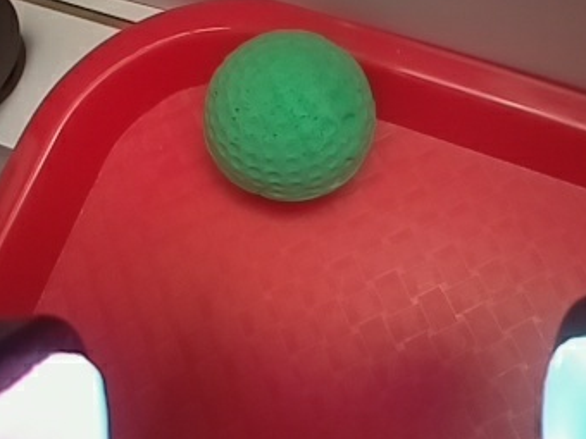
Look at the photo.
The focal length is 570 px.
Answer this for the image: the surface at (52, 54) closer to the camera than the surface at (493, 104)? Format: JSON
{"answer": false}
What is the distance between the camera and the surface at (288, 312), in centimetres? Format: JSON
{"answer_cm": 15.0}
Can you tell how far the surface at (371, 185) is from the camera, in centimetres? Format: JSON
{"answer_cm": 15.5}
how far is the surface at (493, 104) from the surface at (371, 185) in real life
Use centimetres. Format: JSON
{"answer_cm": 3.8}
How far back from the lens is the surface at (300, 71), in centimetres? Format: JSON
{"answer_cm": 12.6}
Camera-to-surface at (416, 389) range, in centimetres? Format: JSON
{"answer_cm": 14.4}
